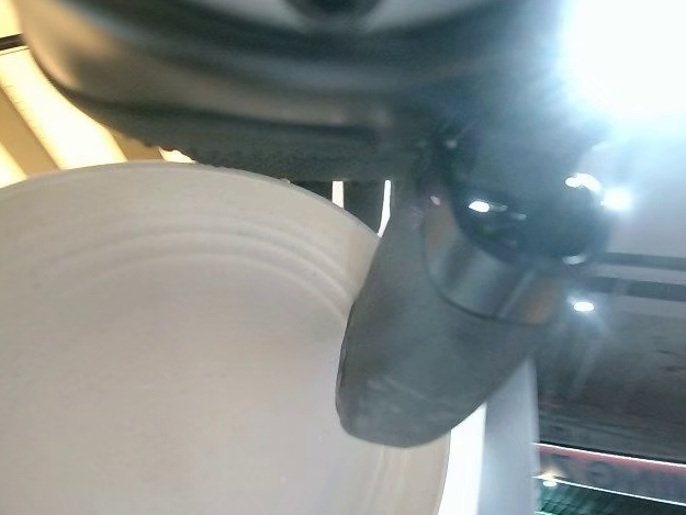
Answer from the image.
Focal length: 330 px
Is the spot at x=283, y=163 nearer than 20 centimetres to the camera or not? Yes.
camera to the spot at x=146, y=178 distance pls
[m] About 0.087 metres.
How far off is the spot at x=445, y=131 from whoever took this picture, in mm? About 66 millimetres.
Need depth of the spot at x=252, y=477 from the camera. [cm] About 9.6 centimetres.
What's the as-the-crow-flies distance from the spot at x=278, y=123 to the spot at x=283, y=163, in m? About 0.027 metres.
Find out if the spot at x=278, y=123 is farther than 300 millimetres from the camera No.
